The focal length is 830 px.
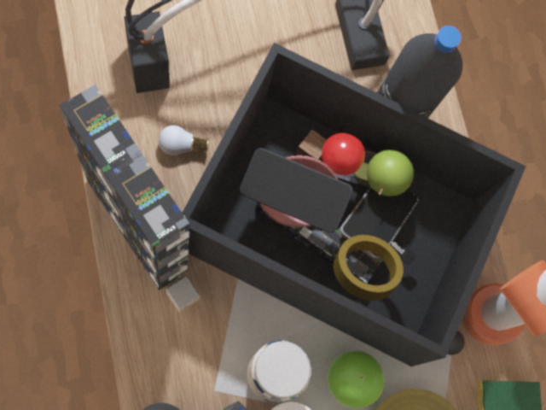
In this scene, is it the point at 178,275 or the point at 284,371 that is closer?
the point at 284,371

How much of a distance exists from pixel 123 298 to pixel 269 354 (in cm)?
25.3

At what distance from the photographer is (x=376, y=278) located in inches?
51.09

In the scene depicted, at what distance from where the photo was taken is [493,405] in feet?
4.072

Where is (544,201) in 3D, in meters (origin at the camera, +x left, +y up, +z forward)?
(-0.760, 0.011, 2.354)

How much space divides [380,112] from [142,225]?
43.3 centimetres

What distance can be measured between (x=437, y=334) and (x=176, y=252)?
0.382 m

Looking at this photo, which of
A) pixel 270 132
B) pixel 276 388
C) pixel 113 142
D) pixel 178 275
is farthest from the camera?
pixel 270 132

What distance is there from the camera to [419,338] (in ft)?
3.643

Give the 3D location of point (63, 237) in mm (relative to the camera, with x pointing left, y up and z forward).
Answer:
(553, -84, 2180)

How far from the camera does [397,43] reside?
141.1cm

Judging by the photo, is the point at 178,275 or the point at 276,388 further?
the point at 178,275

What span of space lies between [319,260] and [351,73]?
0.324 meters

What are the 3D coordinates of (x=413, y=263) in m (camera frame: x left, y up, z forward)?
(-0.220, -0.092, 1.310)

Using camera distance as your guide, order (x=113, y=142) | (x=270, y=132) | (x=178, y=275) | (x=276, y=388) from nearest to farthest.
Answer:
(x=113, y=142)
(x=276, y=388)
(x=178, y=275)
(x=270, y=132)

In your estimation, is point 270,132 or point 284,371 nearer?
point 284,371

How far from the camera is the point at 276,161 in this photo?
1.191 meters

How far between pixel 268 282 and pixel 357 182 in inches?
9.26

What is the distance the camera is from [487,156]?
119.2 cm

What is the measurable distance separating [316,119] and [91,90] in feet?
1.483

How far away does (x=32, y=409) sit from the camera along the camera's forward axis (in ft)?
6.758

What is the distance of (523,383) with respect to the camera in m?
1.254

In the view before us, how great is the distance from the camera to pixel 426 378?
49.95 inches
